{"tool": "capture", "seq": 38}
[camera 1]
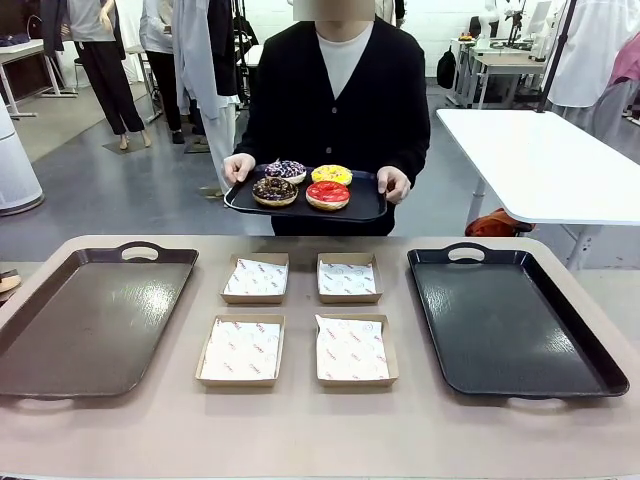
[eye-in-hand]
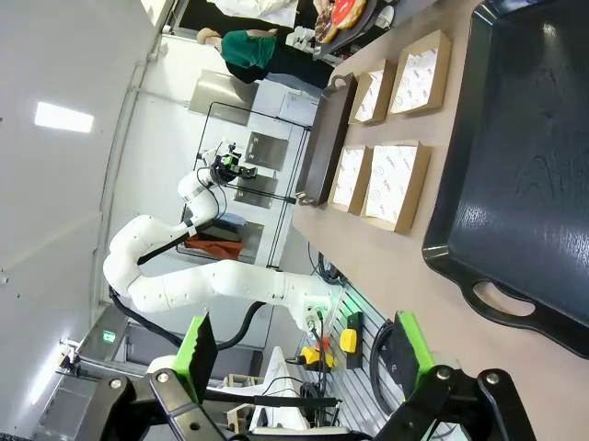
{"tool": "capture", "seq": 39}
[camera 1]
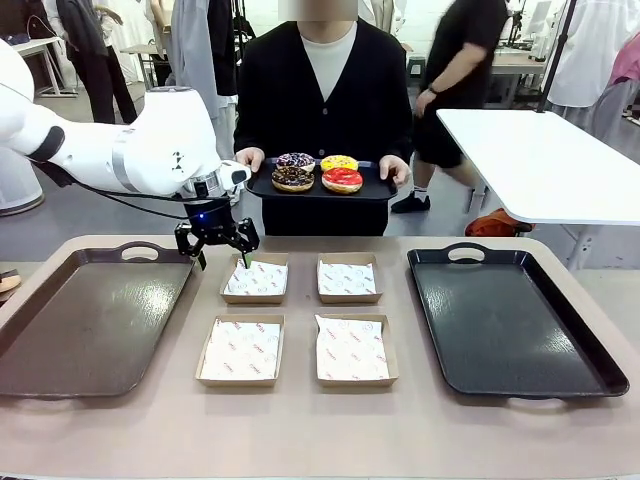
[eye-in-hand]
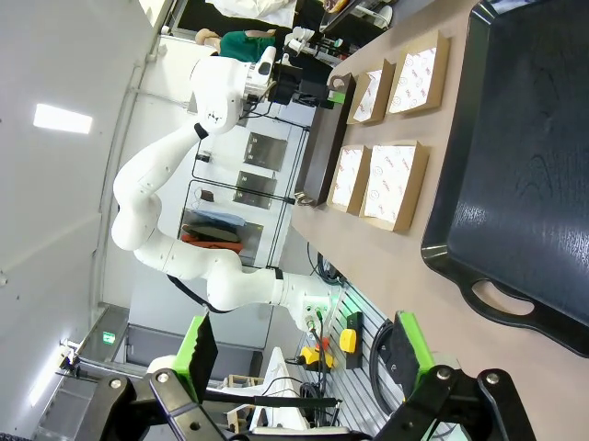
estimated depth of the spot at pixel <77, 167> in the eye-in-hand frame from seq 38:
2.78 m.
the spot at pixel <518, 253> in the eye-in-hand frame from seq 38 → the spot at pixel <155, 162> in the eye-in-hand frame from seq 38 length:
4.36 m.
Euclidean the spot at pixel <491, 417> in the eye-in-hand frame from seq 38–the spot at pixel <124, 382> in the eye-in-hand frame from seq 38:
0.11 m.
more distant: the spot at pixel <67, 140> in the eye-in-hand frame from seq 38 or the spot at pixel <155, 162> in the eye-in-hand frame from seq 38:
The spot at pixel <155, 162> in the eye-in-hand frame from seq 38.
